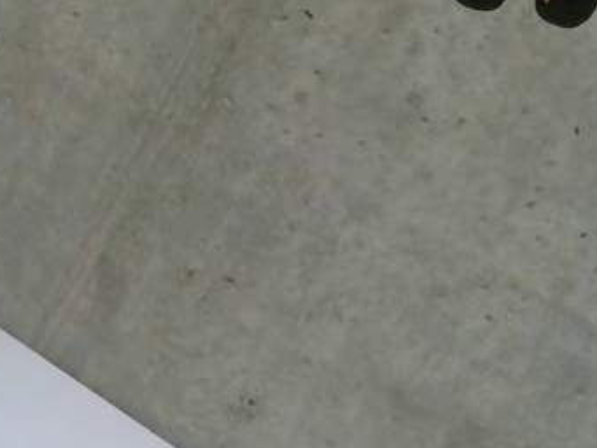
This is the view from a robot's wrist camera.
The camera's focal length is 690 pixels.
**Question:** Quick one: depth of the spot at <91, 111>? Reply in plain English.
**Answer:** I'd say 68.3cm.

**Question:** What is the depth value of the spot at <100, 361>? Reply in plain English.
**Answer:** 69.3cm, roughly.

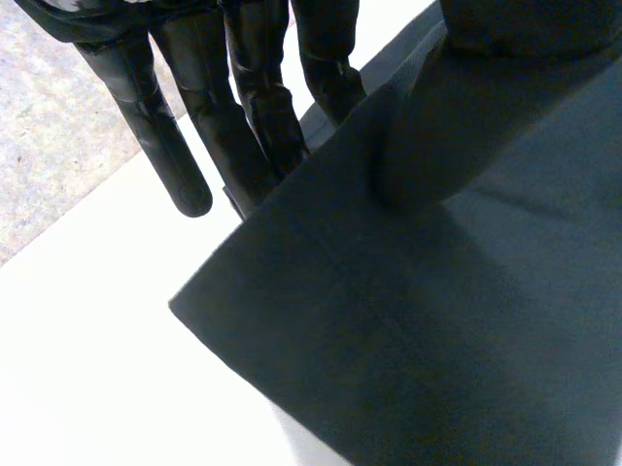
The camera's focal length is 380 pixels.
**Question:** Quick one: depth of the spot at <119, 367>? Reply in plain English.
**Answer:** I'd say 29.0cm.

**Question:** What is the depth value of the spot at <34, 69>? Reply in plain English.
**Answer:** 54.2cm, roughly.

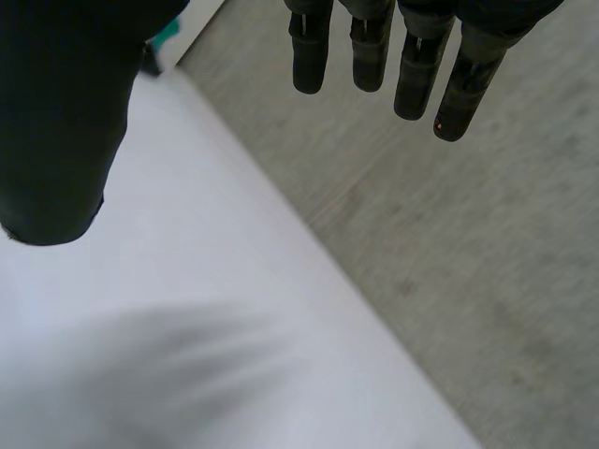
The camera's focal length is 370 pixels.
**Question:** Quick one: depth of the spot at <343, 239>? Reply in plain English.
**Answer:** I'd say 68.9cm.

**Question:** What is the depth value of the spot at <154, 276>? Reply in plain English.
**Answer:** 28.2cm, roughly.

